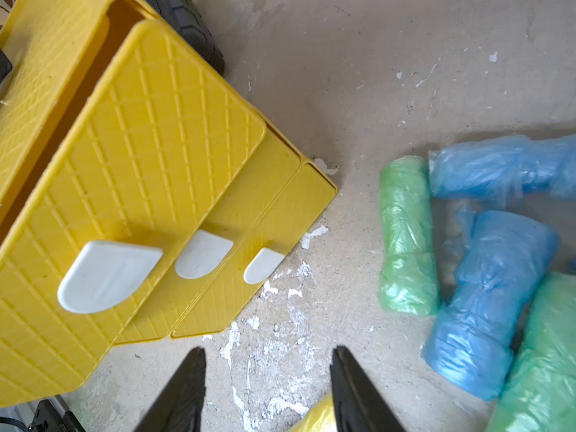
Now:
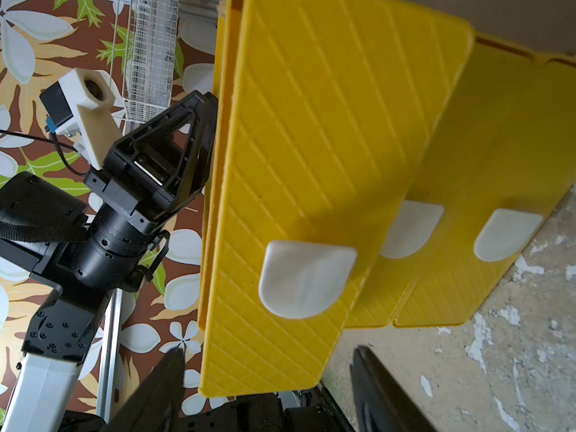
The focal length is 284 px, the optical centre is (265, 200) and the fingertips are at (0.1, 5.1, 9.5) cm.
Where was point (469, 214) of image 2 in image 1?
[246, 249]
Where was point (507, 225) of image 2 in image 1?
[266, 259]
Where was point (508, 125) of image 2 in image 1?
[280, 194]
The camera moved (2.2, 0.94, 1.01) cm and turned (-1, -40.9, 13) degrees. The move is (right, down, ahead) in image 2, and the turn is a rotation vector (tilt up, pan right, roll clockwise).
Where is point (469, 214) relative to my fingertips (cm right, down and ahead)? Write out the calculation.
Match in image 1: (246, 249)
Lens distortion: small
Corrected for the turn = (246, 249) rotated by (1, 40.9, -13) degrees = (493, 232)
Shift in x = 493 - 469 = 24 px
Pixels from centre = 493 - 265 = 228 px
Depth = (focal length · move right - pixels from centre · move ahead) / shift = (284 · 2.2 - 228 · 1.01) / 24 = (624.8 - 230.28) / 24 = 394.52 / 24 = 16.4 cm
Right of the camera = (x - centre x) · depth / focal length = (469 - 265) · 16.4 / 284 = 11.8 cm
Down from the camera = (y - centre y) · depth / focal length = (214 - 200) · 16.4 / 284 = 0.8 cm
From the fingertips = (right, down, depth) - fingertips = (11.8, 0.8, 16.4) - (0.1, 5.1, 9.5) = (11.7, -4.3, 6.9) cm
Between the fingers? no
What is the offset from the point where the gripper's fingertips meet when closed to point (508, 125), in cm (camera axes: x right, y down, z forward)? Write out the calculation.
Match in image 1: (280, 194)
Lens distortion: small, but non-square pixels can throw off triangulation
Estimated depth ≈ 14.8 cm
Right of the camera ≈ 12.7 cm
Down from the camera ≈ -3.6 cm
From the fingertips = (right, down, depth) - fingertips = (12.7, -3.6, 14.8) - (0.1, 5.1, 9.5) = (12.6, -8.7, 5.3) cm
Between the fingers? no
